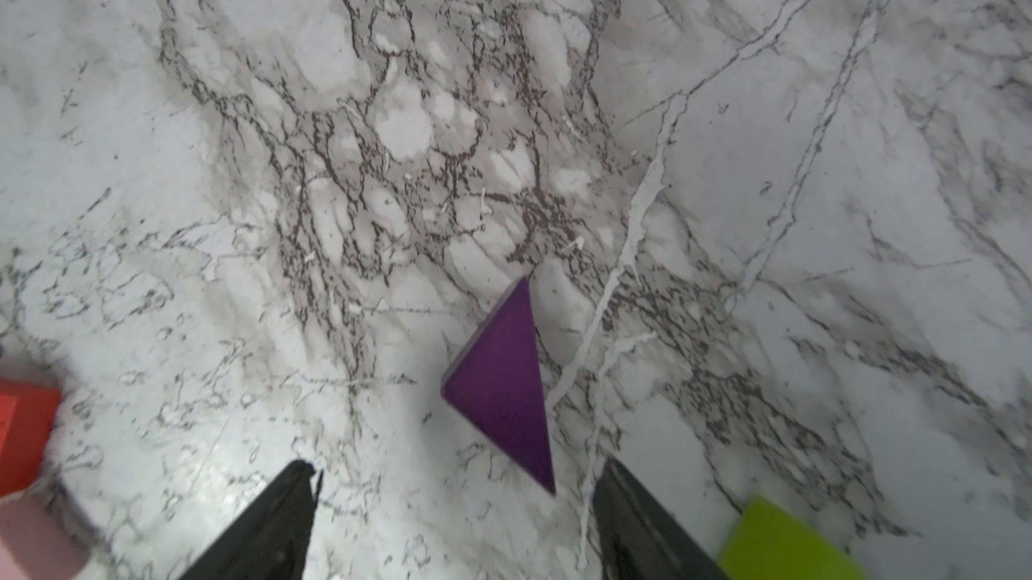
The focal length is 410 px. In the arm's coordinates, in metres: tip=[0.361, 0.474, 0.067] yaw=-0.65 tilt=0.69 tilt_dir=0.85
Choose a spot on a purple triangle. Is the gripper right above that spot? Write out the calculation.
Purple triangle: at (503, 390)
Going straight down, the gripper lands at: (455, 452)
Gap right in the image ~ 0.013 m
Gap up in the image ~ 0.020 m
Image right, in the arm's axes = (cos(yaw), sin(yaw)) = (cos(-0.65), sin(-0.65)) = (0.796, -0.605)
Image up, in the arm's axes = (-sin(yaw), cos(yaw)) = (0.605, 0.796)
Move = gap right * image right + gap up * image up = 0.013 * (0.796, -0.605) + 0.020 * (0.605, 0.796) = (0.022, 0.008) m
New position = tip + move = (0.361, 0.474) + (0.022, 0.008) = (0.383, 0.482) m
Length of the move = sqrt(0.022**2 + 0.008**2) = 0.023 m
Lined up (within 0.02 m)? 0.023 >= 0.02, so no
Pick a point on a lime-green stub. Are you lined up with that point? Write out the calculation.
Lime-green stub: at (787, 565)
Going straight down, the gripper lands at: (455, 452)
Gap right in the image ~ 0.099 m
Gap up in the image ~ -0.026 m
Image right, in the arm's axes = (cos(yaw), sin(yaw)) = (cos(-0.65), sin(-0.65)) = (0.796, -0.605)
Image up, in the arm's axes = (-sin(yaw), cos(yaw)) = (0.605, 0.796)
Move = gap right * image right + gap up * image up = 0.099 * (0.796, -0.605) + (-0.026) * (0.605, 0.796) = (0.063, -0.081) m
New position = tip + move = (0.361, 0.474) + (0.063, -0.081) = (0.424, 0.393) m
Length of the move = sqrt(0.063**2 + (-0.081)**2) = 0.103 m
Lined up (within 0.02 m)? 0.103 >= 0.02, so no
